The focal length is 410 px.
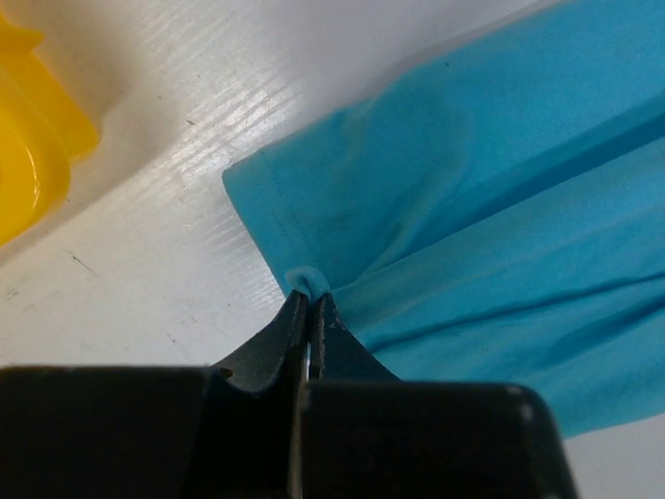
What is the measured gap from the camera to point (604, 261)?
0.18 metres

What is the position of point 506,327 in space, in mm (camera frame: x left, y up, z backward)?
(-82, -36, -190)

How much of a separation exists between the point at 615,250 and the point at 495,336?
0.07 m

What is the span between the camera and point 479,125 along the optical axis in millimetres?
157

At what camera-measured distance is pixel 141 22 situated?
143 mm

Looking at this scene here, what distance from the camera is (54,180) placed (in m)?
0.11

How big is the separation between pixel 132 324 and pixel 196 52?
0.12 meters

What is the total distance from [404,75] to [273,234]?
0.08 metres

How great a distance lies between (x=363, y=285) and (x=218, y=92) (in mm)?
98

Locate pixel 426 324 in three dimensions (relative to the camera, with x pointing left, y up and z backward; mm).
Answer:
(-44, -34, -189)

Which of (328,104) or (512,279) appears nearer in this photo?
(328,104)

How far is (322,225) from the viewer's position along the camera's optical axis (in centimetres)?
17.2

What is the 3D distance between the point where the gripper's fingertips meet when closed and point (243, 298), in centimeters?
5.2

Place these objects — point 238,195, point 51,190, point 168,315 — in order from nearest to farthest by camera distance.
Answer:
point 51,190
point 238,195
point 168,315

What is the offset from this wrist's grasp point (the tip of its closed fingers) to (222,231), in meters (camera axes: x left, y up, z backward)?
(0.041, 0.027, -0.026)

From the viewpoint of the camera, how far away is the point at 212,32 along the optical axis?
0.477 ft

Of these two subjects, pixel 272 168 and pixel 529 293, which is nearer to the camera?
pixel 272 168

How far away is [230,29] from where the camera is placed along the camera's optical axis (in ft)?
0.48

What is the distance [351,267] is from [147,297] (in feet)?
0.31

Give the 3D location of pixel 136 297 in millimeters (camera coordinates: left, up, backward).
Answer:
(89, -21, -185)

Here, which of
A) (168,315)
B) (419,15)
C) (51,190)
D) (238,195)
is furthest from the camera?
(168,315)

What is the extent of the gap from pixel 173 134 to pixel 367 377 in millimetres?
128

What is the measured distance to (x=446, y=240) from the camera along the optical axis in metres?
0.17

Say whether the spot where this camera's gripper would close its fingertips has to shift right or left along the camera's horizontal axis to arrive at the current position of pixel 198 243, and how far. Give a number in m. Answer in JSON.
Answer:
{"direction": "left", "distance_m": 0.052}

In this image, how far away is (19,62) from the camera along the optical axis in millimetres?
128

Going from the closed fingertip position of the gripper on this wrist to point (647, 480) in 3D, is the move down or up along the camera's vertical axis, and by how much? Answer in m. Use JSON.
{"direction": "down", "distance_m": 0.121}
